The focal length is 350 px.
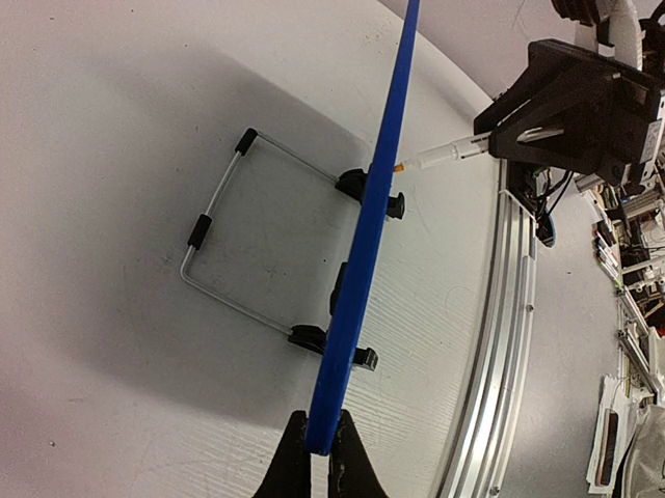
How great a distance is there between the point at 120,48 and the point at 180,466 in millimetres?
376

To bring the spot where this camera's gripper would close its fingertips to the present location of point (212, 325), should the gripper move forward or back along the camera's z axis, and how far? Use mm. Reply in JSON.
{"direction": "forward", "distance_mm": 152}

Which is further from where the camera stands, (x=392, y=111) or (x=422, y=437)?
(x=422, y=437)

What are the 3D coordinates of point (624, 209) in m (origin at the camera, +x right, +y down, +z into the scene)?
(1.449, -0.161, 1.268)

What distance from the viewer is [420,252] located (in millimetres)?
368

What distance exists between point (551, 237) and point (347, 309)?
0.60 metres

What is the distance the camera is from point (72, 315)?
198mm

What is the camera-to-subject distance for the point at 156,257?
0.24m

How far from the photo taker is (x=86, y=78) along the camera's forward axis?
0.25 metres

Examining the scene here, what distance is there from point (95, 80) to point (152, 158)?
0.11m

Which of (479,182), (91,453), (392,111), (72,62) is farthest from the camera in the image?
(479,182)

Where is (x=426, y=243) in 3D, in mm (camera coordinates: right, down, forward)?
(113, 1, 378)

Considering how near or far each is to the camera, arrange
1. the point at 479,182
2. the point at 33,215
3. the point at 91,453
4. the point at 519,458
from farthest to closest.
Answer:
the point at 479,182 → the point at 519,458 → the point at 33,215 → the point at 91,453

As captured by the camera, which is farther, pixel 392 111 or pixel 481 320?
pixel 481 320

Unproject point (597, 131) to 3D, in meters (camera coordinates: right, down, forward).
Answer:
(0.155, -0.063, 0.152)

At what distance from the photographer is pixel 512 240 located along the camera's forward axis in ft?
1.49

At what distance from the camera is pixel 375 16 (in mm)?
519

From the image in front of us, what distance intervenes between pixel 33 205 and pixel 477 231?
479 millimetres

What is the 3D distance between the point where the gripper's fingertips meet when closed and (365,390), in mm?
207

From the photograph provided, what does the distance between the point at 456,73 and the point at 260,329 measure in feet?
1.91

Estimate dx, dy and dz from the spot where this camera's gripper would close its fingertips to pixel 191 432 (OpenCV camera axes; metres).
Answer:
(-0.092, 0.080, 0.117)

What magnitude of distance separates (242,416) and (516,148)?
0.25 metres

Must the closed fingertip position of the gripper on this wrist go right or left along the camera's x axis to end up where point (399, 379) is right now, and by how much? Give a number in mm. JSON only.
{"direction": "right", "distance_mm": 69}

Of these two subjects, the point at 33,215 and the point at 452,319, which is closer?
the point at 33,215

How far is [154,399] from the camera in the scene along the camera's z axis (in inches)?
8.15

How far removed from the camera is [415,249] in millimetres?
366

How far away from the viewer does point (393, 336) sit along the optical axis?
31.7cm
